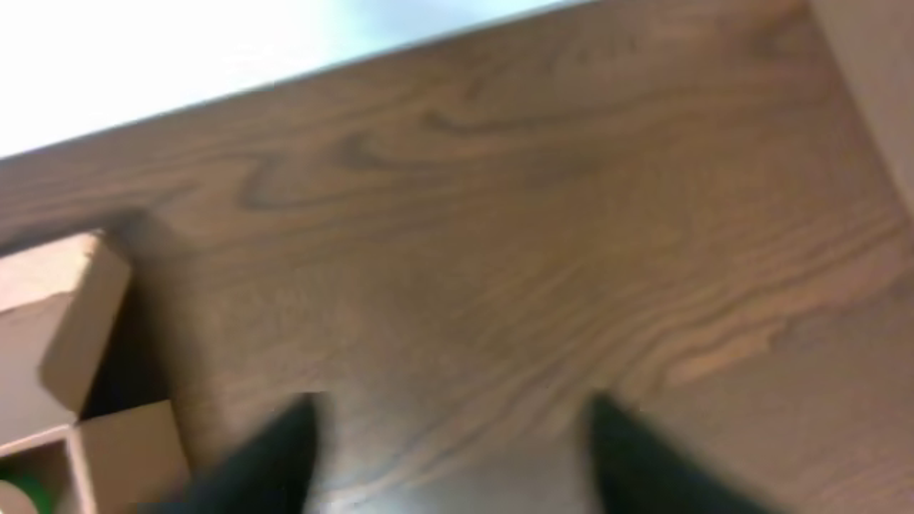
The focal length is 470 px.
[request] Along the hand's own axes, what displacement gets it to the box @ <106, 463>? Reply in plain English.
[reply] The move is 0.209 m left, 0.157 m down and 0.125 m forward.
